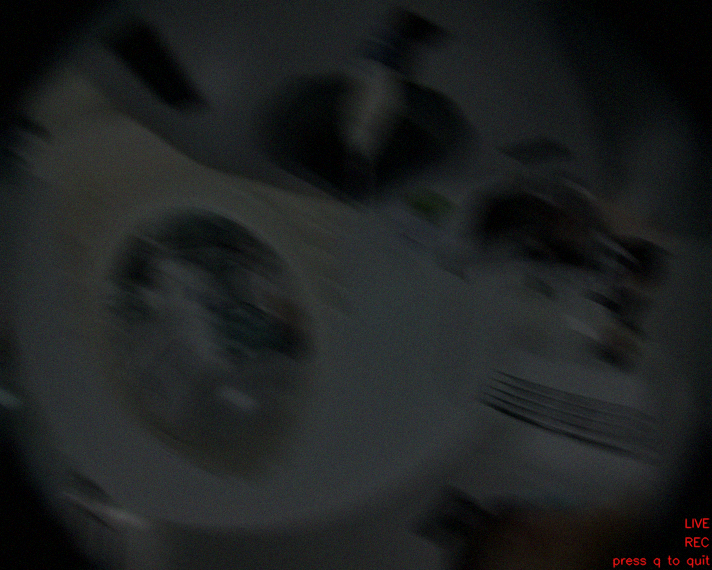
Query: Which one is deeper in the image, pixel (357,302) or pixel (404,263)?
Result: pixel (357,302)
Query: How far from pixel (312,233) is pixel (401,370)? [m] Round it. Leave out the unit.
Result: 0.53
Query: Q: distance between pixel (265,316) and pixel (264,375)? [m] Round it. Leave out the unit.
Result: 0.14
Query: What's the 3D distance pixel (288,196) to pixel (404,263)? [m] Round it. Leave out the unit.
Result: 0.28
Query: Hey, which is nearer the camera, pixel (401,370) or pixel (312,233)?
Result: pixel (312,233)
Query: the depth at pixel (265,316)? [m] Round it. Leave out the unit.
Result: 0.34
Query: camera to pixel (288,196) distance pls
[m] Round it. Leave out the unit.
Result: 0.30
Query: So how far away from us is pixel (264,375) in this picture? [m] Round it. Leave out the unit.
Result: 0.34
